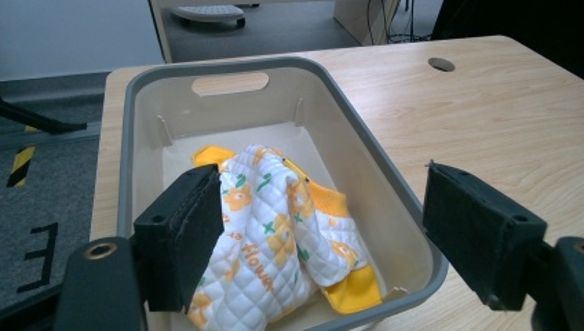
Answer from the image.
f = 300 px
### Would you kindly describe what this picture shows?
A gripper's two dark fingers are positioned over an open plastic bin on a wooden table, with a quilted white, yellow and orange floral fabric item inside the bin.

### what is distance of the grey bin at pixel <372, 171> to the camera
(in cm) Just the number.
25.3

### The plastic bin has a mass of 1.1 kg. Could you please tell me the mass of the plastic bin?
1.1 kg

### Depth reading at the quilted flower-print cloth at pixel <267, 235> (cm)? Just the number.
17.9

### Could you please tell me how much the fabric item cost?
I'm sorry, but the price can't be told from the photo.

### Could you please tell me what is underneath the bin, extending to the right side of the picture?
A light wooden table

